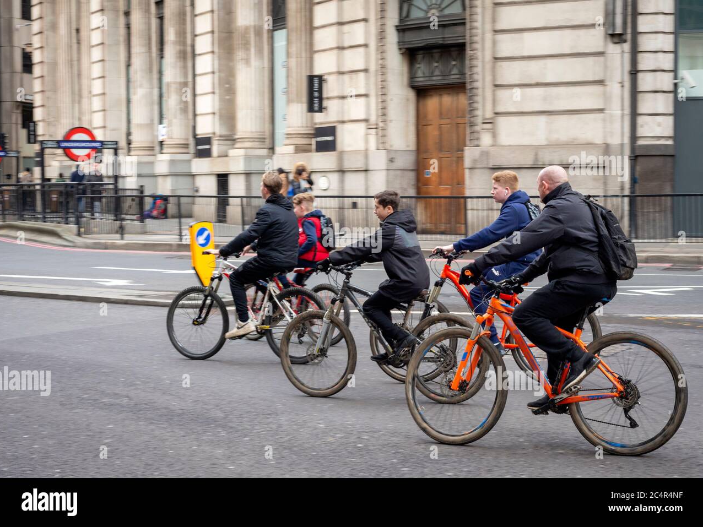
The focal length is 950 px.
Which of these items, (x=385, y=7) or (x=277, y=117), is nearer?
(x=385, y=7)

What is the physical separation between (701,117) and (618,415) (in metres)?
16.7

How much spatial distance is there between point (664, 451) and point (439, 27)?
18.5m

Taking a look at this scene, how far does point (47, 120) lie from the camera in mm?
41883

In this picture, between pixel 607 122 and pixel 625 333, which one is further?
pixel 607 122

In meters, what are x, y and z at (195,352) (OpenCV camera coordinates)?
(-1.54, 0.88, 9.33)

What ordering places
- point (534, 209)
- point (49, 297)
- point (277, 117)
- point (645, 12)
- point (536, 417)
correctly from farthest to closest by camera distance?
point (277, 117) → point (645, 12) → point (49, 297) → point (534, 209) → point (536, 417)

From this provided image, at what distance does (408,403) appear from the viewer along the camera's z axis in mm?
6312

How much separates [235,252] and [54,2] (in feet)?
117

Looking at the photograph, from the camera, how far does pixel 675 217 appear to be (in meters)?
18.7

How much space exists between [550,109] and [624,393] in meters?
16.4

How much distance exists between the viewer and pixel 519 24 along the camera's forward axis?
2156 centimetres

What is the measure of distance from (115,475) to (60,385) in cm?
276

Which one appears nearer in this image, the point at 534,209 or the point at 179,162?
the point at 534,209

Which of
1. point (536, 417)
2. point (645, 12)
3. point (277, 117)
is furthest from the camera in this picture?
point (277, 117)

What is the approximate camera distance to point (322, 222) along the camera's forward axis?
10367 mm

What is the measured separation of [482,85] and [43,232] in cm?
1259

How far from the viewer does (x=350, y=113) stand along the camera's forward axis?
79.6 ft

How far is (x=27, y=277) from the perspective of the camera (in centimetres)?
1611

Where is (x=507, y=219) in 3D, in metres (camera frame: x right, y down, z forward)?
(1.31, -0.37, 7.96)

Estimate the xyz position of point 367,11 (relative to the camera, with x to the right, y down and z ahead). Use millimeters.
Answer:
(395, -6336, 23781)

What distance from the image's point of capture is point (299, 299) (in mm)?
8789

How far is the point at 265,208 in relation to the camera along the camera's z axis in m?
9.08
